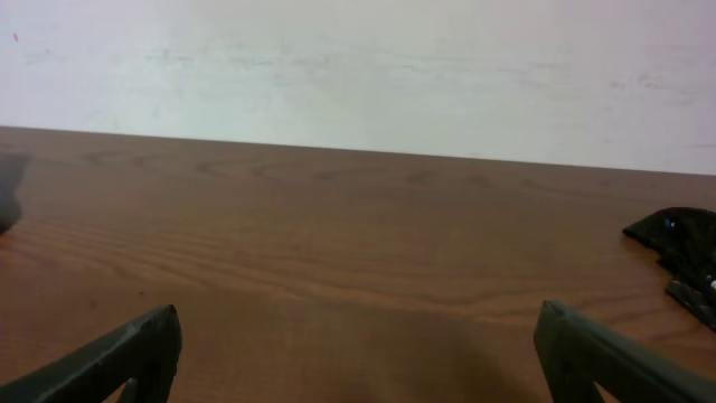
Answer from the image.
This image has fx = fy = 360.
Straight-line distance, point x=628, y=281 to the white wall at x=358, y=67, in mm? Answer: 427 mm or so.
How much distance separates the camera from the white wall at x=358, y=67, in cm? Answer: I'd estimate 54.3 cm.
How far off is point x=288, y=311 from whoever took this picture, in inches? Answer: I'd say 12.4 in.
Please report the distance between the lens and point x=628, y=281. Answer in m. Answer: 0.354 m.
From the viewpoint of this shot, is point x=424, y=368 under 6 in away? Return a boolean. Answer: false
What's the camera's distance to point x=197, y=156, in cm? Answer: Looks like 59.1 cm.
